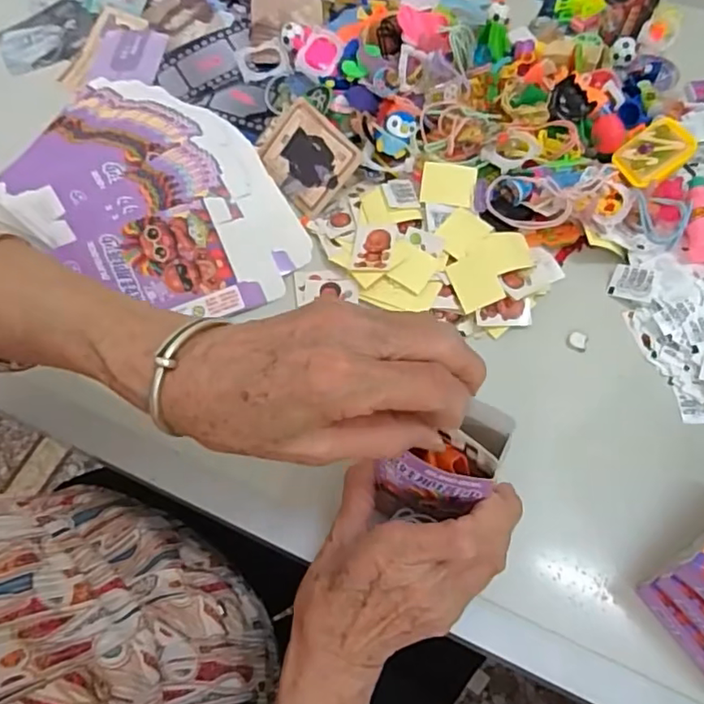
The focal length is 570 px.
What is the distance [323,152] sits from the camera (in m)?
0.46

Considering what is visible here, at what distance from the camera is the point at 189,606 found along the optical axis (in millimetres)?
352

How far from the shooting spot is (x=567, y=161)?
431mm

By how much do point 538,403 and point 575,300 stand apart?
8.6 cm

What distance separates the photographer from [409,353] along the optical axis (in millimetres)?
227

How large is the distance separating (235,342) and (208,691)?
0.23 metres

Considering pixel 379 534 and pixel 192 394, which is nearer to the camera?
pixel 192 394

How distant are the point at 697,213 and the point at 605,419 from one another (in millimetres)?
161

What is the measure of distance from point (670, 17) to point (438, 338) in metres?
0.50

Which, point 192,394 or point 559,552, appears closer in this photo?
point 192,394

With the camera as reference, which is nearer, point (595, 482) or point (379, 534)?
point (379, 534)

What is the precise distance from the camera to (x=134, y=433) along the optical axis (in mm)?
390

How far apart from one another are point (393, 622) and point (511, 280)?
0.787 feet

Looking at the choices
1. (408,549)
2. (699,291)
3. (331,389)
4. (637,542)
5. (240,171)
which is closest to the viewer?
(331,389)

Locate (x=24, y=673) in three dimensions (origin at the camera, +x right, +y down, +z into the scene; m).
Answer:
(-0.134, 0.135, 0.239)

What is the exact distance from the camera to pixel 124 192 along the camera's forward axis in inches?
17.16

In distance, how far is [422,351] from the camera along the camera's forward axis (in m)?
0.23

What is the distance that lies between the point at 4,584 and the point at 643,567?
1.091 feet

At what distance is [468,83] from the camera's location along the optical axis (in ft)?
1.52

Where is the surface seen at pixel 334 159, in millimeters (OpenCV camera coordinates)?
(-9, -142, 452)

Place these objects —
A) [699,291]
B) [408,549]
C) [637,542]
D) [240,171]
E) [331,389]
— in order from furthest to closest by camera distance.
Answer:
[240,171]
[699,291]
[637,542]
[408,549]
[331,389]

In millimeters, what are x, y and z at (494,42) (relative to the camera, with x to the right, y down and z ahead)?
(122, -255, 497)

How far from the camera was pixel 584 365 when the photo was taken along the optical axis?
0.38 metres
